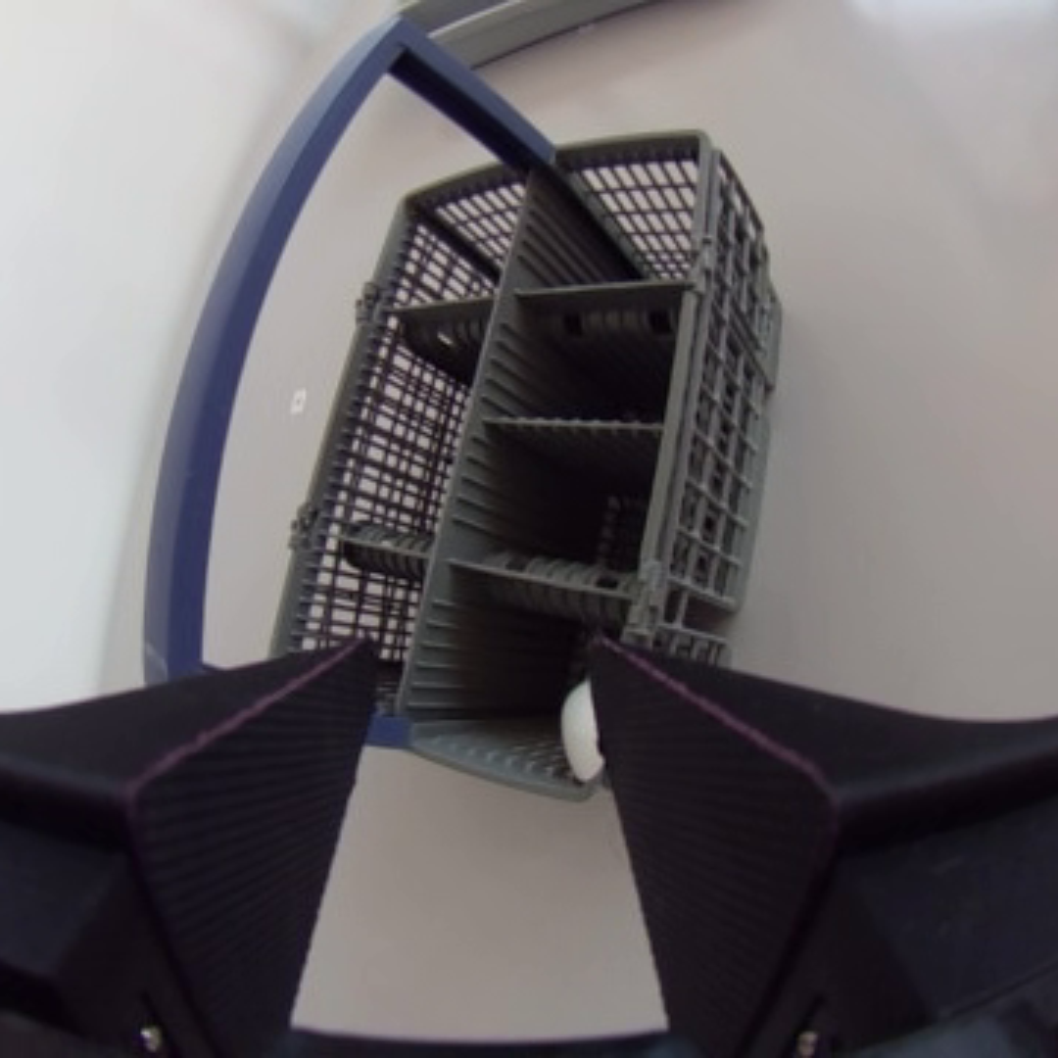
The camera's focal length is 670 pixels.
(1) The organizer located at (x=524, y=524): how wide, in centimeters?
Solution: Just about 17.1 centimetres.
